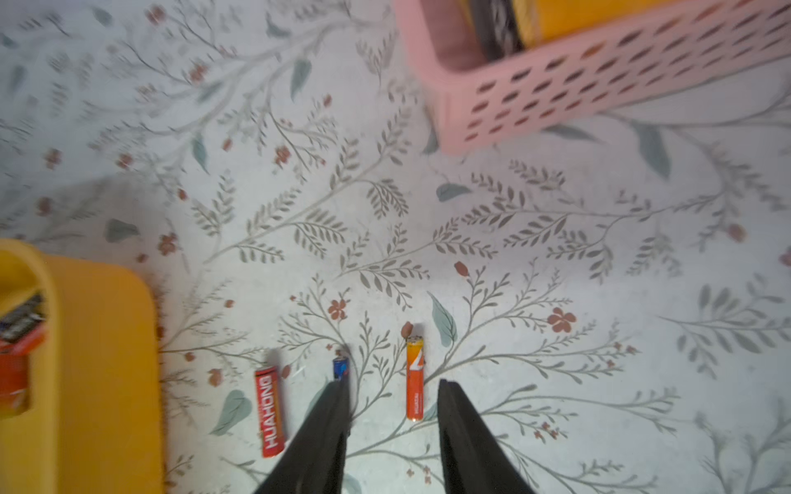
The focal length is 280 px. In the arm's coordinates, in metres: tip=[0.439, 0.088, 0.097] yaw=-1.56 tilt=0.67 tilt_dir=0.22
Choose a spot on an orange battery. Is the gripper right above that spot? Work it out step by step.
Orange battery: pixel (415, 379)
Where the gripper would land: (412, 356)
Gap right in the picture ≈ 0.002 m
Gap up in the picture ≈ -0.012 m
Picture right, in the arm's axes = (cos(yaw), sin(yaw)) = (cos(-1.56), sin(-1.56)) = (0.011, -1.000)
Picture up, in the arm's axes = (-sin(yaw), cos(yaw)) = (1.000, 0.011)
Move = gap right * picture right + gap up * picture up = 0.002 * (0.011, -1.000) + (-0.012) * (1.000, 0.011) = (-0.012, -0.002) m
New position = tip + move = (0.439, 0.088) + (-0.012, -0.002) = (0.427, 0.086) m
Distance to move = sqrt((-0.012)^2 + (-0.002)^2) = 0.012 m
Lined up (within 0.02 m)? 0.012 < 0.02, so yes
